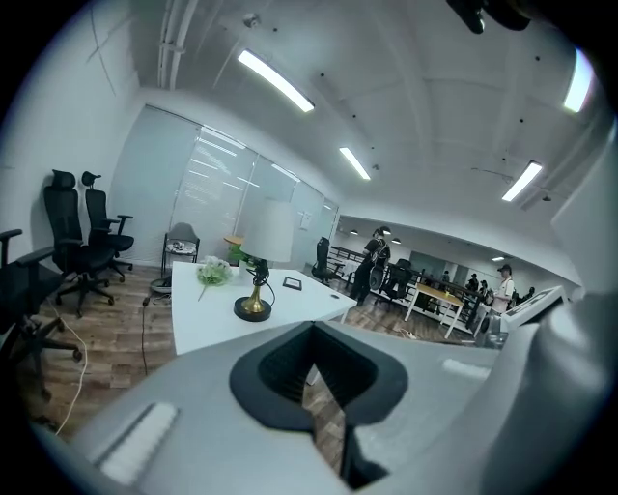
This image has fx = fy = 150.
The distance from the spot at <436, 330> to the lamp at <259, 253> is 11.8 ft.
The camera sees the lamp at <259, 253> at a depth of 1.2 ft.
The camera is separated from the spot at <175, 251> by 4.8 ft.
